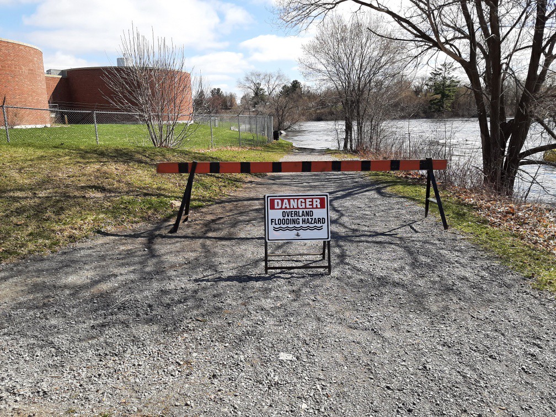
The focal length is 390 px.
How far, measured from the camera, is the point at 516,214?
26.4 ft

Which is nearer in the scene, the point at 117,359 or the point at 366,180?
the point at 117,359

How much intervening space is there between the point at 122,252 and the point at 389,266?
370cm

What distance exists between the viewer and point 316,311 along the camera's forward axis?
3.87 m

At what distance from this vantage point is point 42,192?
7.48m

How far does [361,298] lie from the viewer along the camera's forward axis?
4.16 m

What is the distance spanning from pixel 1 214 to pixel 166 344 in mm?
4734

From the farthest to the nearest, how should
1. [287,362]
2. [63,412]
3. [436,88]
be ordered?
[436,88] > [287,362] > [63,412]

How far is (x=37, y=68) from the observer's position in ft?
104

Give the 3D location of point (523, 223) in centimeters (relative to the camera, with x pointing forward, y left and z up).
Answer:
(744, -466, -29)

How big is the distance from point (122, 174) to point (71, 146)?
3.38 meters

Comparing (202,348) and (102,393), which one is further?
(202,348)

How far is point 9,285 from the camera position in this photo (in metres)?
4.36

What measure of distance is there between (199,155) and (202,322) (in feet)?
37.9

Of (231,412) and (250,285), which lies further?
(250,285)

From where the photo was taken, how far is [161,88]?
15.1 m

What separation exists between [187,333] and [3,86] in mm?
32691

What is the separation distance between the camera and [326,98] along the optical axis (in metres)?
33.4

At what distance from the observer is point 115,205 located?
7.61 metres

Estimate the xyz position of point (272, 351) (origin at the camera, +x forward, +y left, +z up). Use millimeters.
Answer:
(3201, 47, -1171)

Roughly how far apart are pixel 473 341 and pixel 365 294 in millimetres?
1178

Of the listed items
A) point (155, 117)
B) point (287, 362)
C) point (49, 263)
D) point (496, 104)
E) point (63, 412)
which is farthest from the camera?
point (155, 117)

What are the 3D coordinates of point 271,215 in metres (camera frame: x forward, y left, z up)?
(4.90, 0.08, -0.09)
